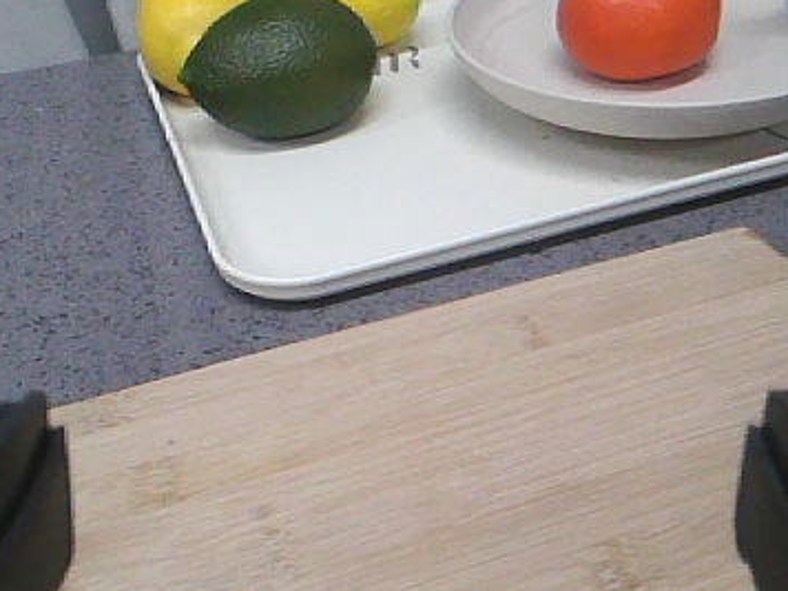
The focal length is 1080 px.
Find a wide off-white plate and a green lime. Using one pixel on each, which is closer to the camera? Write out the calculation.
Wide off-white plate: at (778, 63), depth ≈ 51.6 cm
Green lime: at (280, 71), depth ≈ 46.1 cm
Depths: 46.1 < 51.6
Closer to the camera: green lime
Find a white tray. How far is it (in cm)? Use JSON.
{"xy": [437, 178], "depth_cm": 46.2}
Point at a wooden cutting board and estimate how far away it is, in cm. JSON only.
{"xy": [417, 550], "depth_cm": 27.5}
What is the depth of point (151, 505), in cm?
29.3
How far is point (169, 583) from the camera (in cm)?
27.0
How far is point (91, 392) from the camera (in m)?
0.36
